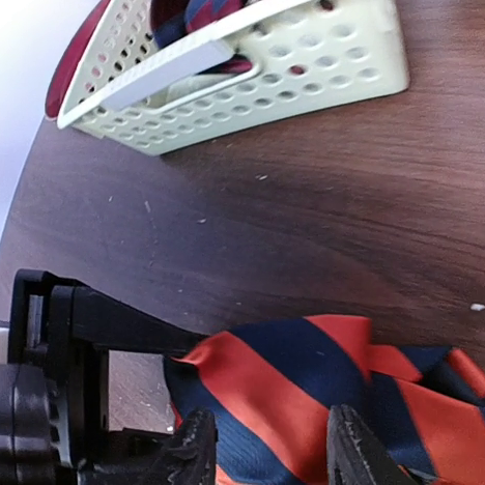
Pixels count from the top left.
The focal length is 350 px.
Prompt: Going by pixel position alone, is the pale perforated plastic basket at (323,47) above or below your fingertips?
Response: above

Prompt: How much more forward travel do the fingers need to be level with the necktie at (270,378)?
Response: 0.02 m

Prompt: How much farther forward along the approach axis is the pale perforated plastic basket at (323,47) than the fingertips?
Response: 0.09 m

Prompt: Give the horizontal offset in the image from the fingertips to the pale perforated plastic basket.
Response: 0.02 m to the right

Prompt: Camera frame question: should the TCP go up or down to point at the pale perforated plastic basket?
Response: up

